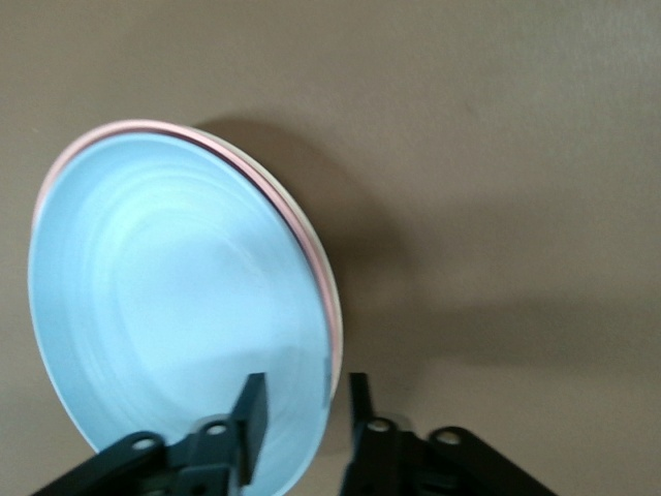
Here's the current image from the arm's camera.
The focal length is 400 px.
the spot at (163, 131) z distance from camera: 17.1 centimeters.
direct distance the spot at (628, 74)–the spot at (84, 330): 28.3 centimeters.
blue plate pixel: (176, 301)
